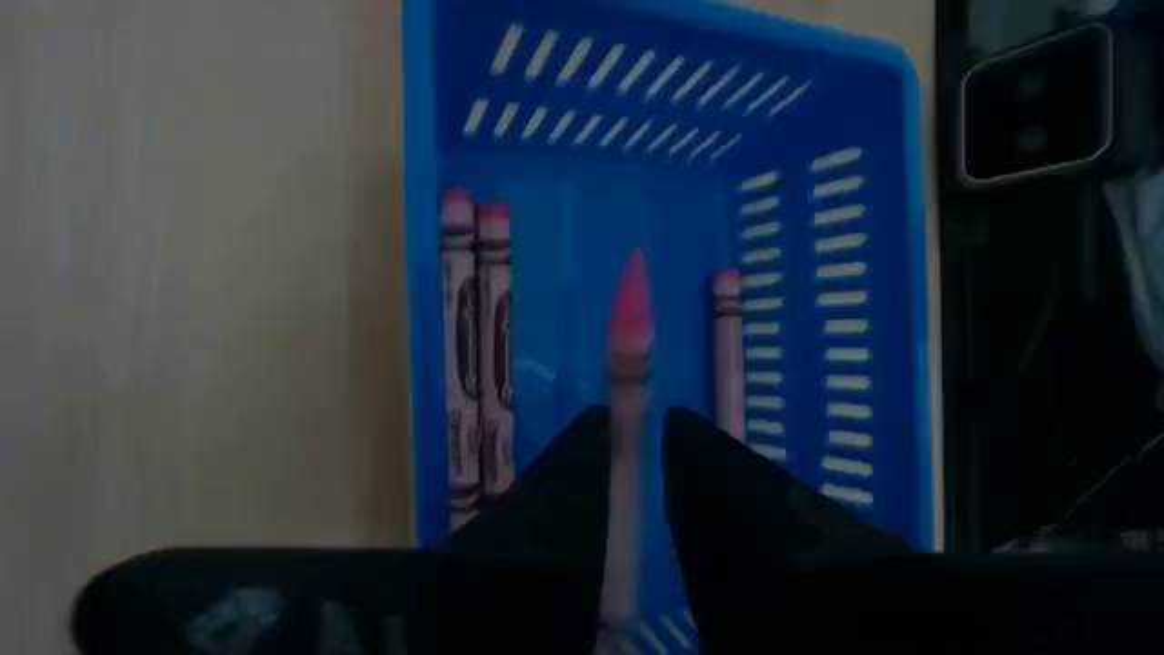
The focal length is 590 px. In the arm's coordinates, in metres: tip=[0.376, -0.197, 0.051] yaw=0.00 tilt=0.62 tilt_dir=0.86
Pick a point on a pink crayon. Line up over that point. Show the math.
Pink crayon: pixel (724, 284)
Where the gripper would land: (546, 424)
Gap right in the picture ≈ 0.052 m
Gap up in the picture ≈ 0.039 m
Picture right, in the arm's axes = (cos(yaw), sin(yaw)) = (cos(0.00), sin(0.00)) = (1.000, 0.000)
Picture up, in the arm's axes = (-sin(yaw), cos(yaw)) = (0.000, 1.000)
Move = gap right · picture right + gap up · picture up = 0.052 · (1.000, 0.000) + 0.039 · (0.000, 1.000) = (0.052, 0.039) m
New position = tip + move = (0.376, -0.197) + (0.052, 0.039) = (0.428, -0.158) m
Distance to move = √(0.052² + 0.039²) = 0.065 m
Lined up before the move (within 0.02 m)? 0.065 ≥ 0.02, so no
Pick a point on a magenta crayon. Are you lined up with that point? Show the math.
Magenta crayon: pixel (495, 273)
Where the gripper would land: (546, 424)
Gap right in the picture ≈ -0.017 m
Gap up in the picture ≈ 0.036 m
Picture right, in the arm's axes = (cos(yaw), sin(yaw)) = (cos(0.00), sin(0.00)) = (1.000, 0.000)
Picture up, in the arm's axes = (-sin(yaw), cos(yaw)) = (0.000, 1.000)
Move = gap right · picture right + gap up · picture up = -0.017 · (1.000, 0.000) + 0.036 · (0.000, 1.000) = (-0.017, 0.036) m
New position = tip + move = (0.376, -0.197) + (-0.017, 0.036) = (0.359, -0.161) m
Distance to move = √((-0.017)² + 0.036²) = 0.040 m
Lined up (within 0.02 m)? 0.040 ≥ 0.02, so no
